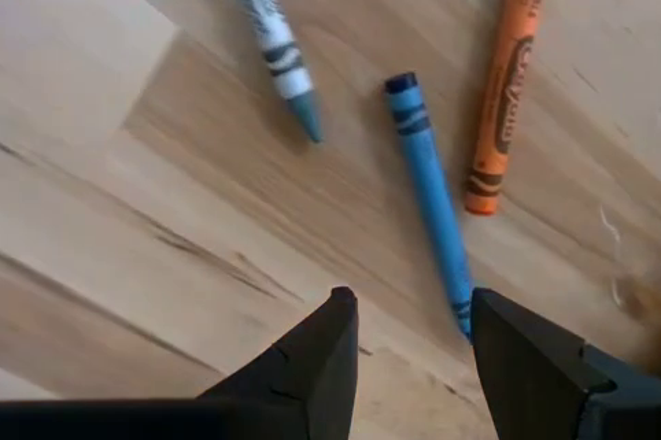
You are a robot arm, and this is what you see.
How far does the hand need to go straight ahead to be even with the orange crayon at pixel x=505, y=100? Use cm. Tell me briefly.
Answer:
I'd say 2.0 cm.
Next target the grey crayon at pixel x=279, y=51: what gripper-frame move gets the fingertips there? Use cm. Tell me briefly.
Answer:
It's 3.4 cm left, 5.8 cm up and 1.6 cm forward.
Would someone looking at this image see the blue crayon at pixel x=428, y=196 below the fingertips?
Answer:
No.
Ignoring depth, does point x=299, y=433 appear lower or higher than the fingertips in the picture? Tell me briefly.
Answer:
In the picture, point x=299, y=433 appears lower than the fingertips.
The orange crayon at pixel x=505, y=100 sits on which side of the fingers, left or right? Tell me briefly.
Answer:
Should be right.
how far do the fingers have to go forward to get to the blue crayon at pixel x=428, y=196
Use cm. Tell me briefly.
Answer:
About 2.3 cm, forward only.
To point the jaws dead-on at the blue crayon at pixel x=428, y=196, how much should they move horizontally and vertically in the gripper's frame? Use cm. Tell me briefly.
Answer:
The move is 0.3 cm right and 2.1 cm up.
